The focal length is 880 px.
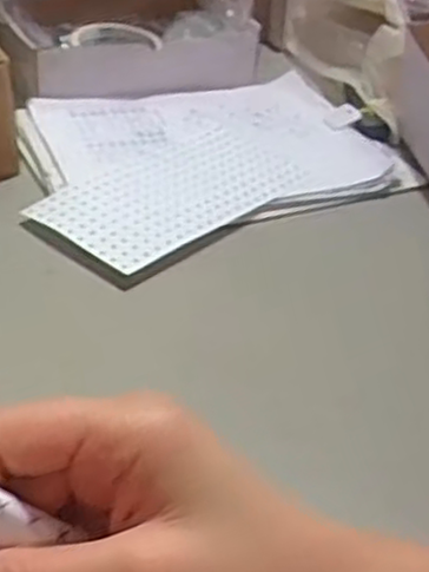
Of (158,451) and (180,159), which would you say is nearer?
(158,451)

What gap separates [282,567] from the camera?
9.87 inches

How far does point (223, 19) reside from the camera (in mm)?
935

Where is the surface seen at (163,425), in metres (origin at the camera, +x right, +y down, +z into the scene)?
(-0.015, 0.040, 0.251)

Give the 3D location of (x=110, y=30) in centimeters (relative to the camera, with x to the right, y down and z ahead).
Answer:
(-10.8, -26.5, 93.4)

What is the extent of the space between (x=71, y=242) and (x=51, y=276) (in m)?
0.032

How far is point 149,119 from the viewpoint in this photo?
2.790ft

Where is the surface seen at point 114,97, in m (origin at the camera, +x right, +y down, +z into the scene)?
(-0.096, -0.181, 0.864)

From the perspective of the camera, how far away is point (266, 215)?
0.723 meters

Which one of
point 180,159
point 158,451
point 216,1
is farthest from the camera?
point 216,1

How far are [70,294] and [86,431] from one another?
0.403 metres

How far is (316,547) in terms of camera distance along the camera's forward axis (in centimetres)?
26.2

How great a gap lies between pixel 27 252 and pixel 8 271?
21 mm

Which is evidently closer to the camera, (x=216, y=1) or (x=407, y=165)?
(x=407, y=165)

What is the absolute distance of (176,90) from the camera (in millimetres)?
896

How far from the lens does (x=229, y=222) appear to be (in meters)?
0.708

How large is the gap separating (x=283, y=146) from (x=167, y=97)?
0.140 m

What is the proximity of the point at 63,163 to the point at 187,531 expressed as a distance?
0.557m

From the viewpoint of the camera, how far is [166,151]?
0.798 metres

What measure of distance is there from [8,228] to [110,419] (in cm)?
46.1

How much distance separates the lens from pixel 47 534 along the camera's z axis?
9.98 inches

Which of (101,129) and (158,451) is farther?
(101,129)

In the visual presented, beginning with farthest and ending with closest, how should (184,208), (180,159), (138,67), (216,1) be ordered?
(216,1)
(138,67)
(180,159)
(184,208)
